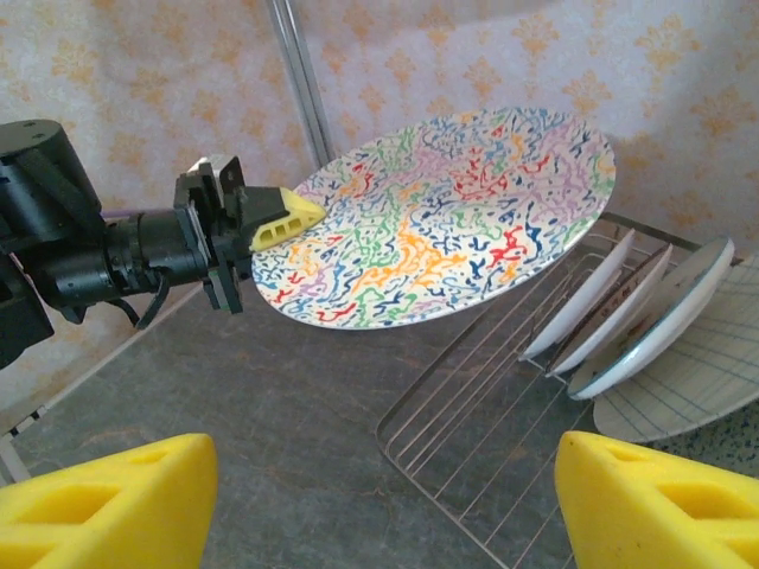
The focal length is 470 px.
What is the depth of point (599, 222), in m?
0.607
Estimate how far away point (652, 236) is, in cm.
53.5
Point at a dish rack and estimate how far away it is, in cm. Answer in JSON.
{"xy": [472, 433], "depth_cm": 51.1}
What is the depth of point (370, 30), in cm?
69.7
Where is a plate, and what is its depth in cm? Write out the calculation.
Pixel: (448, 210)
Edge pixels: (255, 280), (612, 155)
Span in pixels = sqrt((612 - 255)^2 + (280 - 155)^2) = 378 px
Physical span: about 23.9 cm
Depth = focal length * physical span / span in pixels = 470 * 23.9 / 378 = 29.7 cm
